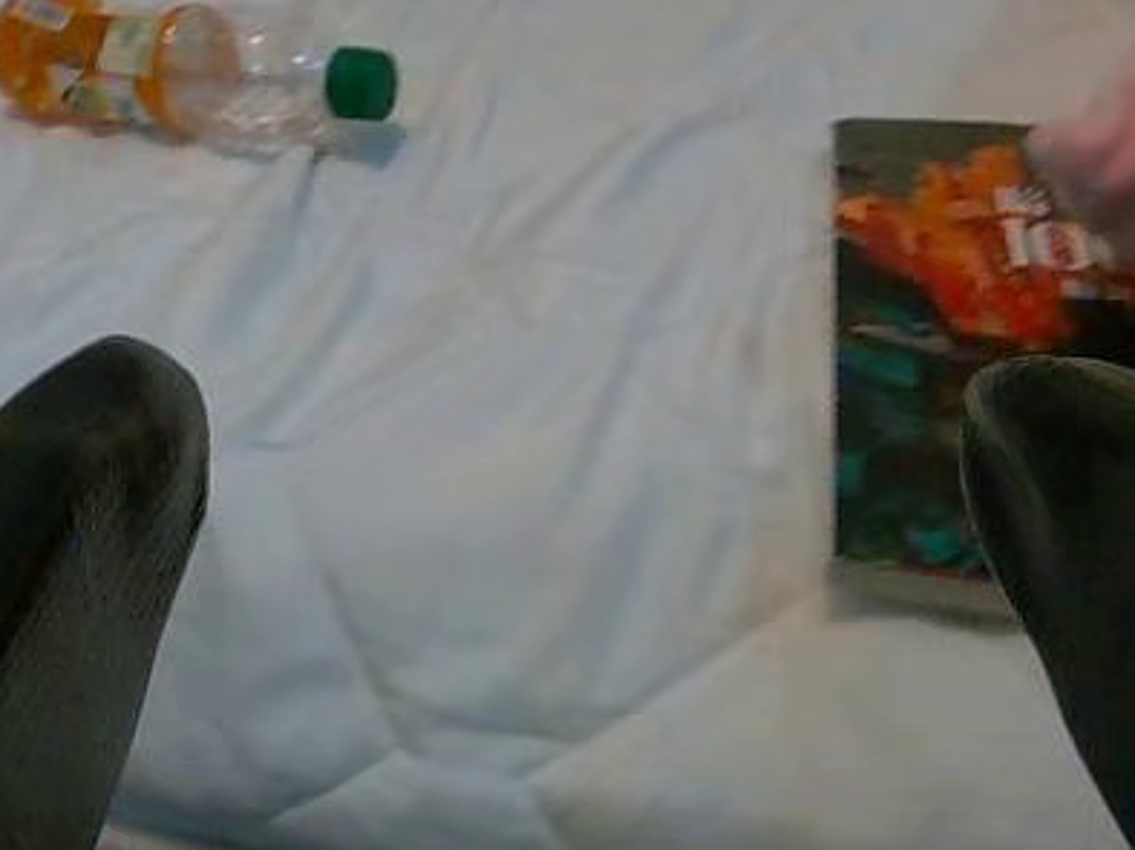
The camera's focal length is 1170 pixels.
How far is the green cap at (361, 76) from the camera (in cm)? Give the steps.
True size ≈ 2.9 cm
Edge pixels: (361, 47), (361, 119)
Apparent size = 119 - 47 = 72 px
Distance = focal length * true size / apparent size = 1170 * 2.9 / 72 = 47.1 cm
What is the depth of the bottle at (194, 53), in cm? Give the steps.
True size ≈ 5.8 cm
Edge pixels: (186, 139), (199, 4)
Apparent size = sqrt((199 - 186)^2 + (139 - 4)^2) = 136 px
Distance = focal length * true size / apparent size = 1170 * 5.8 / 136 = 49.9 cm
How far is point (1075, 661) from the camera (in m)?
0.087
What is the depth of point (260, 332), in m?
0.394
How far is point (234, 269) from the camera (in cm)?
42.3
